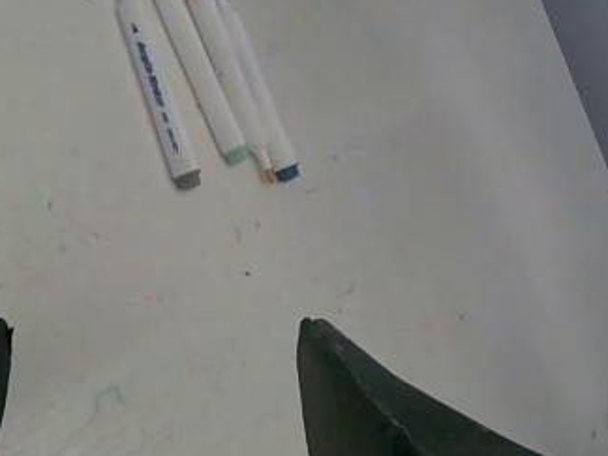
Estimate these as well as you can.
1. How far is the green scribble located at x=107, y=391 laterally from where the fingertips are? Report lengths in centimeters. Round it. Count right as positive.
-3
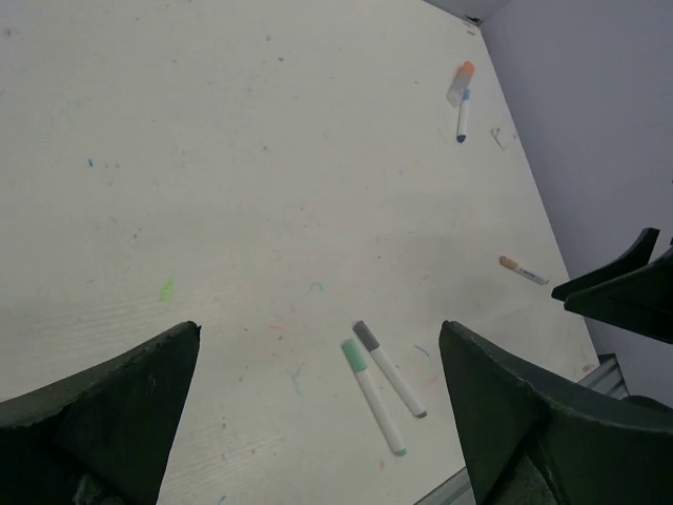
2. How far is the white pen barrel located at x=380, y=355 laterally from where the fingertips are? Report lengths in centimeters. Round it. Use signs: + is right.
5
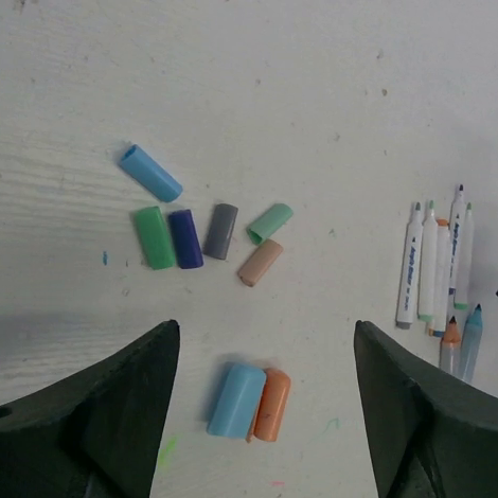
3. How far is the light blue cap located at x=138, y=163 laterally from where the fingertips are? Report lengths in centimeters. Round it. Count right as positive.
-6
